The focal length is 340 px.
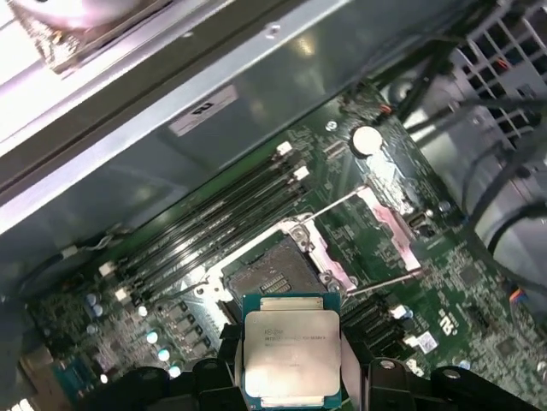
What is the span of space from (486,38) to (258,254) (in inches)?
8.30

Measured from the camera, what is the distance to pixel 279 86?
166mm

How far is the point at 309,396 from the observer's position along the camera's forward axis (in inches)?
5.84

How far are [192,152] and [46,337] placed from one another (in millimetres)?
180

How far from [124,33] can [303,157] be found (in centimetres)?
17.8

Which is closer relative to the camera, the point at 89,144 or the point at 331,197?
the point at 89,144

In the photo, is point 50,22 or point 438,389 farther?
point 50,22

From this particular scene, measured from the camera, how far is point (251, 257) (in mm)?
247

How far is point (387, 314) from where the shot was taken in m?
0.234

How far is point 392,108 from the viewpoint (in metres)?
0.232

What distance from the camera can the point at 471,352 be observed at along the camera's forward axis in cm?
24.6

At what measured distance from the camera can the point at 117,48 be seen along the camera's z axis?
0.271 meters

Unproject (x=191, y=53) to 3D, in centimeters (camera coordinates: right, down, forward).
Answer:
(-2.5, -4.6, 10.0)

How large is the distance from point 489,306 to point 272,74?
0.229 m

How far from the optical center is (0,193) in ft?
0.329

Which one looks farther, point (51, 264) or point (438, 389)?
point (51, 264)

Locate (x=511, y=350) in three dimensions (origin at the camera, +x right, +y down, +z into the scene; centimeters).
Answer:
(17.5, 10.3, 24.5)

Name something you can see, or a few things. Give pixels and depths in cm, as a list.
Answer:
- cpu (291,351): 14.8 cm
